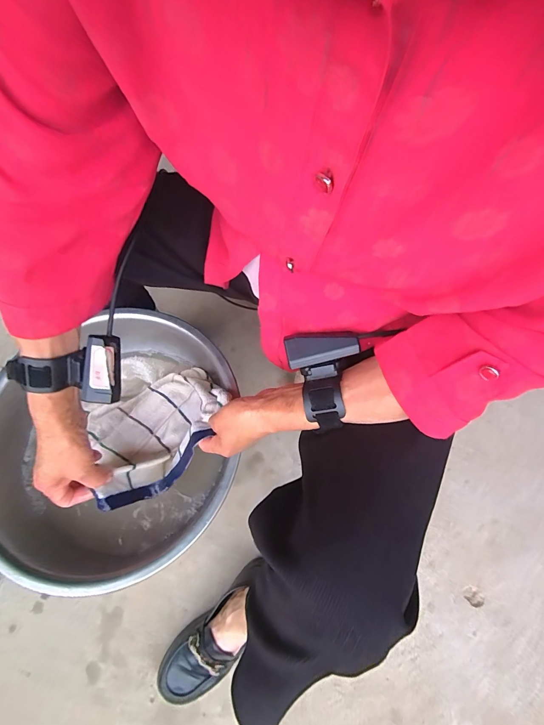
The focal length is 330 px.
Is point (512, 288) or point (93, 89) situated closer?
point (512, 288)

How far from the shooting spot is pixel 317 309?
31.7cm

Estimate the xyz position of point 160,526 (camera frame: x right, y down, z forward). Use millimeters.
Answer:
(-156, 228, 463)

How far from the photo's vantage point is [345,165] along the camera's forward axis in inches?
6.44

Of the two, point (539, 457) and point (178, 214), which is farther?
point (539, 457)

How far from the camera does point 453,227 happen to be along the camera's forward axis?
170 millimetres

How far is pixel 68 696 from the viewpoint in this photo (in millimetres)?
540

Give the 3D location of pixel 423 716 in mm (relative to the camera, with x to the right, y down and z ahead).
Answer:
(239, 558, 522)

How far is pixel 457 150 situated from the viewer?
144 mm

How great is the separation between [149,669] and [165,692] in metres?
0.056

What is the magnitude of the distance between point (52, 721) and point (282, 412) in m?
0.671

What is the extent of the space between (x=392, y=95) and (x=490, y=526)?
2.387 feet

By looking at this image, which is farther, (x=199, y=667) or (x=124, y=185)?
(x=199, y=667)

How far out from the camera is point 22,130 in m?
0.207

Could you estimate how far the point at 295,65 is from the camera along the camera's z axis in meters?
0.142

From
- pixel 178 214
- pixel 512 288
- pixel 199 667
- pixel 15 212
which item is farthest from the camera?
pixel 199 667

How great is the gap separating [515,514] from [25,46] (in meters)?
0.864

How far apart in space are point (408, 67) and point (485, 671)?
0.796 m

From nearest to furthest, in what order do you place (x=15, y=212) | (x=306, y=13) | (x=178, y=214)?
(x=306, y=13) < (x=15, y=212) < (x=178, y=214)

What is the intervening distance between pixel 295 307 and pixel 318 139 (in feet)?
0.568

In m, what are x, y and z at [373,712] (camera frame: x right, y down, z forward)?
(0.160, 0.552, 0.524)

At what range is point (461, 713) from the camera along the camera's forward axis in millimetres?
521

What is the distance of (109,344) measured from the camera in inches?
13.47
